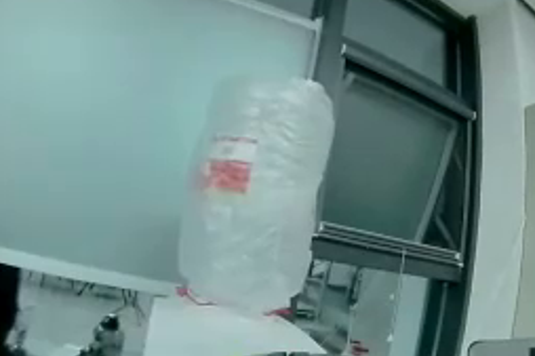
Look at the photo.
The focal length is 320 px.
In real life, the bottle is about forty-five centimetres long.
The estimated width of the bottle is twenty-six centimetres.
